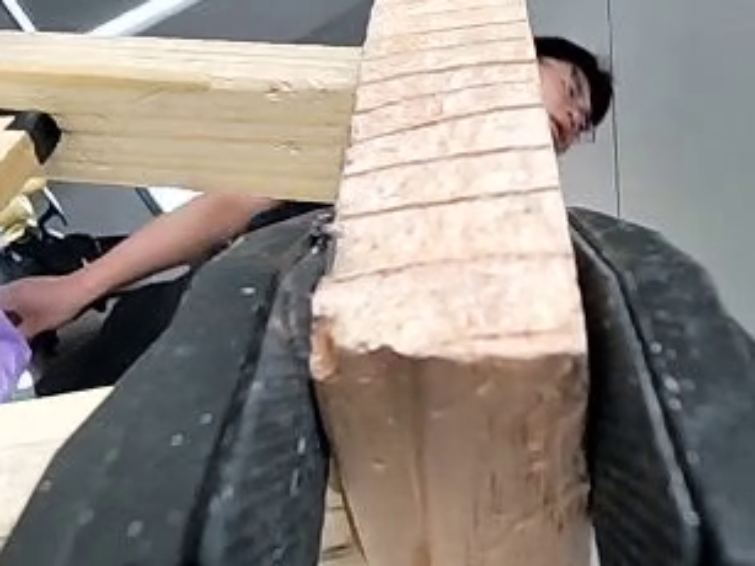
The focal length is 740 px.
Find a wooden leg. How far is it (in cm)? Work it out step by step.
Position in the image: (448, 365)
Edges: (314, 303), (578, 299)
Apparent size = √((578 - 314)² + (303 - 299)²) = 264 px
Actual size ≈ 2.6 cm
Depth = focal length · actual size / apparent size = 740 · 2.6 / 264 = 7.3 cm
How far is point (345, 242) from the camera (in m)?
0.083
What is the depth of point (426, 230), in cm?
8.4
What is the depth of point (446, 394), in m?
0.071
